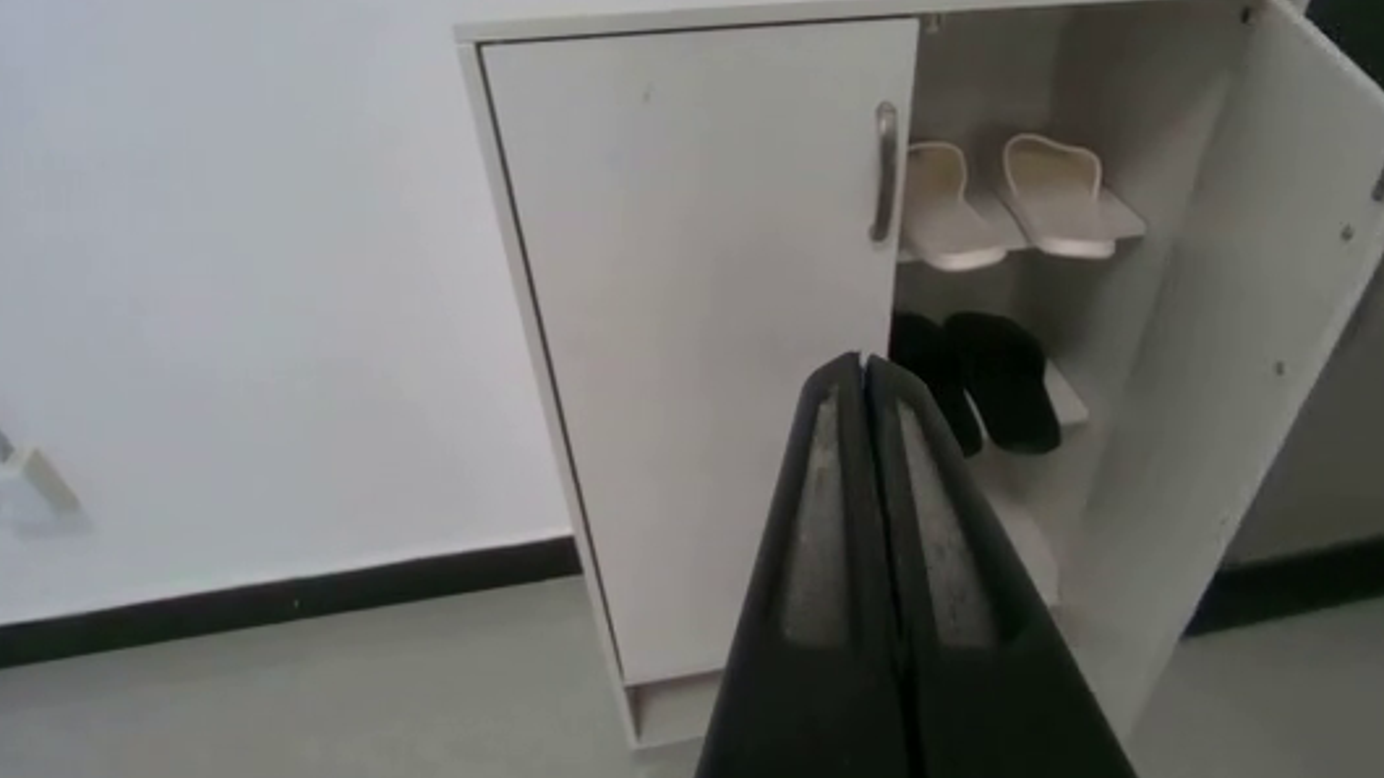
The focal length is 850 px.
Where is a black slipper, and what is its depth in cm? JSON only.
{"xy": [1001, 358], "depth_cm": 98.8}
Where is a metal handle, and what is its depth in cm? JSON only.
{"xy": [886, 108], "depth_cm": 58.0}
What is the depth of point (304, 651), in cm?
115.9
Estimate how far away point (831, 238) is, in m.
0.639
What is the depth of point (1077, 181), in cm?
80.5
